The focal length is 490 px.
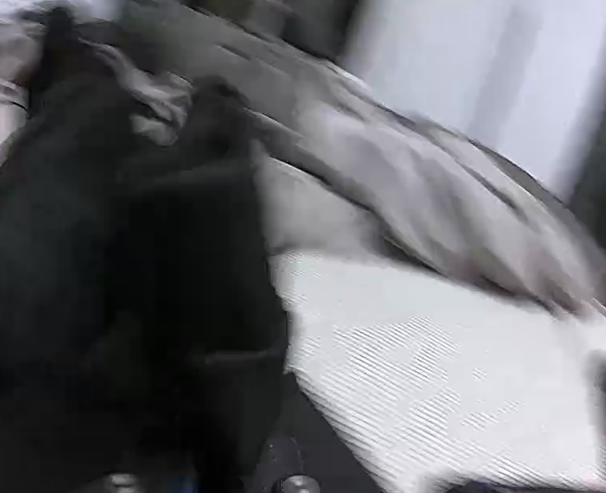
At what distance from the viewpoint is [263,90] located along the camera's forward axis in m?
0.87

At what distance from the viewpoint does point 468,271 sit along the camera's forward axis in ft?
2.71

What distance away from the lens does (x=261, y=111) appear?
82.4cm

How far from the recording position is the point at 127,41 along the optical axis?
2.856 ft

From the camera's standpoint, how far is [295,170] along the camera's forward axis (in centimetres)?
81.0

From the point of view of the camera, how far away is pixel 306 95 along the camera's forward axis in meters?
0.91

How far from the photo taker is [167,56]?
840mm

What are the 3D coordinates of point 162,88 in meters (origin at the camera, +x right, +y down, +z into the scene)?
(-0.241, -0.284, 0.805)

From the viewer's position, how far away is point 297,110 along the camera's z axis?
870mm

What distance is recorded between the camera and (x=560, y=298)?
2.771ft

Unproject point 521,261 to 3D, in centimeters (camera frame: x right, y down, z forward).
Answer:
(40.0, 2.3, 82.2)
